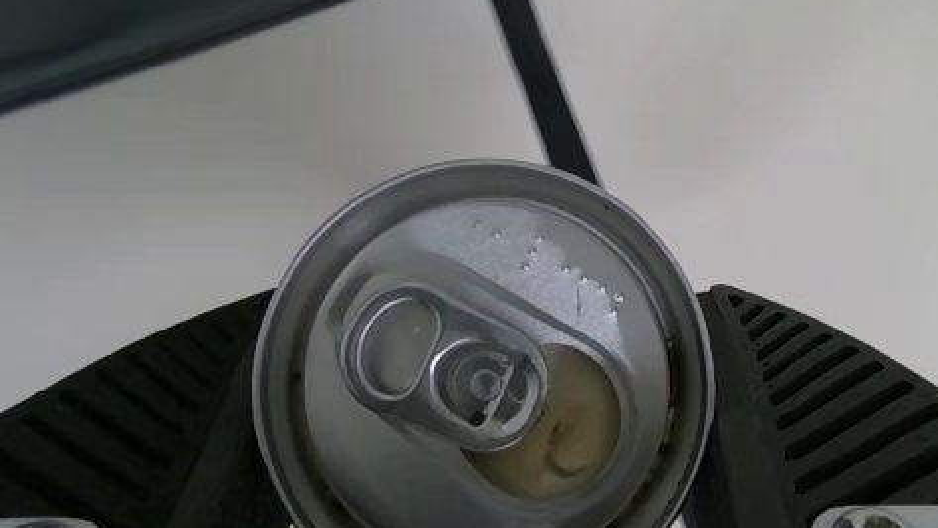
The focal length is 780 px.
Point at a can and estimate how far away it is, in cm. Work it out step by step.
Pixel: (482, 378)
Edge pixels: (279, 493), (689, 288)
Apparent size = √((689 − 279)² + (493 − 288)²) = 458 px
Actual size ≈ 5.5 cm
Depth = focal length × actual size ÷ apparent size = 780 × 5.5 ÷ 458 = 9.4 cm
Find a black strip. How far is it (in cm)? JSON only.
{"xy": [530, 60], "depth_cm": 36.6}
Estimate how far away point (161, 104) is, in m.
0.360
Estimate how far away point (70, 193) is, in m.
0.352
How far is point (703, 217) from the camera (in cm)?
35.5
